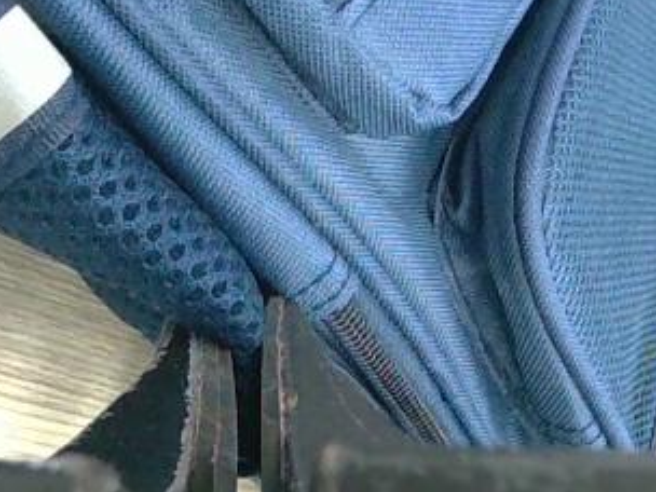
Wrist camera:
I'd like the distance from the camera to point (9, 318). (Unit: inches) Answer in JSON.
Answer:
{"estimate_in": 8.0}
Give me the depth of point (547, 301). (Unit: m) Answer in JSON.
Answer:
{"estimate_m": 0.172}
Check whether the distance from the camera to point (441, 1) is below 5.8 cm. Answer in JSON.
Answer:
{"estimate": false}
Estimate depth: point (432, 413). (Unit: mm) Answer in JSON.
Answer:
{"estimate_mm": 162}
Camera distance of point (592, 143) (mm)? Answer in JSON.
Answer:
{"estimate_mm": 181}
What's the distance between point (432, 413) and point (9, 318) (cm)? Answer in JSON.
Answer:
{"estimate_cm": 10.8}
